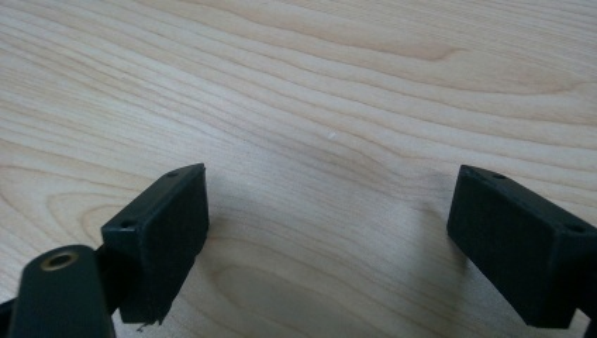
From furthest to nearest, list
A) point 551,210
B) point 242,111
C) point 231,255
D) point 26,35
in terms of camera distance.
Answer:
point 26,35, point 242,111, point 231,255, point 551,210

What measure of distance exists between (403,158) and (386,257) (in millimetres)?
38

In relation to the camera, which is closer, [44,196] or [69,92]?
[44,196]

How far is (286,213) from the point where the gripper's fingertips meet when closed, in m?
0.017

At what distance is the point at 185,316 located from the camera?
91 mm

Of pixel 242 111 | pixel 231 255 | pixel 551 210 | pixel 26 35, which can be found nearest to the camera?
pixel 551 210

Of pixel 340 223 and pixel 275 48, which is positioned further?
pixel 275 48

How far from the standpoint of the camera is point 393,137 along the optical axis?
0.119 meters

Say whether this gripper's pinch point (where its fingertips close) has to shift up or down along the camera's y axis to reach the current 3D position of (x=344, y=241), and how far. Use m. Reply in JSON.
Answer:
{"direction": "down", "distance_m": 0.017}

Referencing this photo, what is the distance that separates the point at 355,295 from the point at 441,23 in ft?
0.437

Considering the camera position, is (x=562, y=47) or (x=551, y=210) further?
(x=562, y=47)

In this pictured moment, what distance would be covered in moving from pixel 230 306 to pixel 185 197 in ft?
0.126

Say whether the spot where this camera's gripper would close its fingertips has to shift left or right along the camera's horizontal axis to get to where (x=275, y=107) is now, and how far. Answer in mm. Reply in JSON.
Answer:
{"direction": "left", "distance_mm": 18}

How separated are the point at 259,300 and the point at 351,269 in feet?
0.098

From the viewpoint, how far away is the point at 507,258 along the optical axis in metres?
0.069

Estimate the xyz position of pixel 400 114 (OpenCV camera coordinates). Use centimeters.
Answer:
(4.1, -2.2, 12.3)

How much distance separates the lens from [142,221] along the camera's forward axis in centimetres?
6.0

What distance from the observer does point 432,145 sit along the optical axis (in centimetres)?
11.7

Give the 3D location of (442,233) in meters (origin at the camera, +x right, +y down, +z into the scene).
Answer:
(0.048, 0.021, 0.101)

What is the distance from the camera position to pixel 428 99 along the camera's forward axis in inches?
5.00

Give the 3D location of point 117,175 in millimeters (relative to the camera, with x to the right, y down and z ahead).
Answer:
(-67, 2, 112)

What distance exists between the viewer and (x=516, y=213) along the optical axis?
0.066 m

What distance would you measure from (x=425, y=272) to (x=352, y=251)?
0.023m

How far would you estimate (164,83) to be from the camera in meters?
0.133

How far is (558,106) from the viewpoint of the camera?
0.408ft

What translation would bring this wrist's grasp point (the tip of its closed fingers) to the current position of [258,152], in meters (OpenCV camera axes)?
(-0.024, -0.013, 0.004)

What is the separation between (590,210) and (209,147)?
0.137 meters
